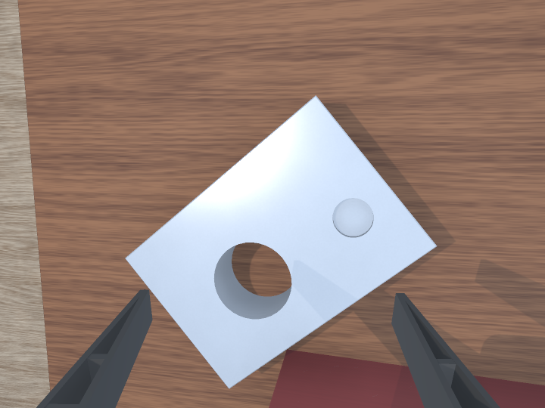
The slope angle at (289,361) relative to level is 90 degrees.
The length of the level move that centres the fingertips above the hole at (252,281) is 0.030 m.
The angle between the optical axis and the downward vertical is 13 degrees.
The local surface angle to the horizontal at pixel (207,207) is 0 degrees.
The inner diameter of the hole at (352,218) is 0.018 m.
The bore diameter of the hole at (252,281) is 0.038 m.
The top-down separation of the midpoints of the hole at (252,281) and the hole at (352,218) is 0.057 m.
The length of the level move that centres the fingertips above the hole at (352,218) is 0.027 m.
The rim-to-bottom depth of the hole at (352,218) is 0.003 m.
